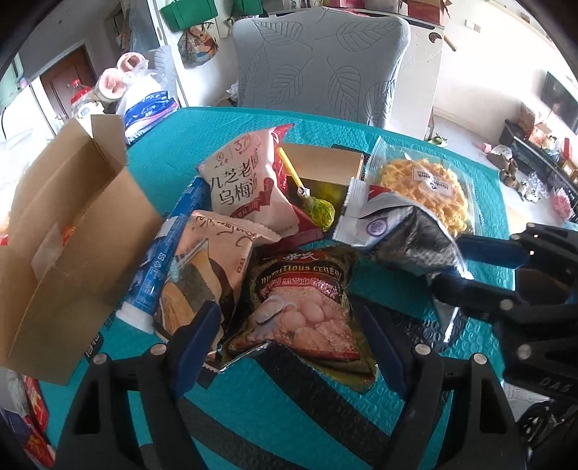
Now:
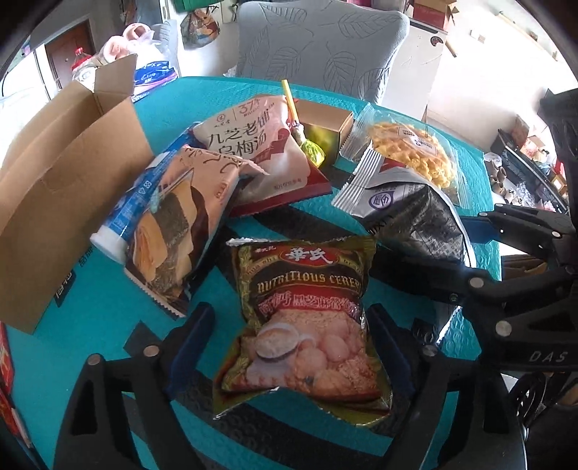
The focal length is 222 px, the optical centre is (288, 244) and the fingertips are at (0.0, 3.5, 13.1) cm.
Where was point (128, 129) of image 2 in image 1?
[130, 202]
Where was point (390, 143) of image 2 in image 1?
[405, 191]
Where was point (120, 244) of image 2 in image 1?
[148, 320]
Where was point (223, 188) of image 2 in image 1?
[242, 263]
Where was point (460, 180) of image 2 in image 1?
[477, 220]
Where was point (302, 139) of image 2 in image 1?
[311, 201]
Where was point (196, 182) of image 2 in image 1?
[214, 254]
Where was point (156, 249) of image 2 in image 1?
[185, 317]
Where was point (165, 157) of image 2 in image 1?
[174, 224]
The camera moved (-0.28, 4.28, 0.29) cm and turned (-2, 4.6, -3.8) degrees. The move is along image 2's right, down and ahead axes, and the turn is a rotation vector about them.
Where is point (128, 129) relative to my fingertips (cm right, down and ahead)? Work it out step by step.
Match in image 1: (130, 202)
Lens distortion: too large to triangulate
Depth by eye ≈ 12.1 cm
Right of the camera ≈ -12.3 cm
Down from the camera ≈ -8.9 cm
Offset = (right, down, depth) − fingertips = (-12.3, -8.9, 12.1) − (0.0, 3.5, 13.1) = (-12.3, -12.4, -1.0) cm
Between the fingers? no
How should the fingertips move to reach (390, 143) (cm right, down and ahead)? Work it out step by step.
Match in image 1: (405, 191)
Lens distortion: too large to triangulate
Depth by eye ≈ 15.9 cm
Right of the camera ≈ 8.7 cm
Down from the camera ≈ -8.5 cm
Offset = (right, down, depth) − fingertips = (8.7, -8.5, 15.9) − (0.0, 3.5, 13.1) = (8.7, -12.0, 2.8) cm
Between the fingers? no
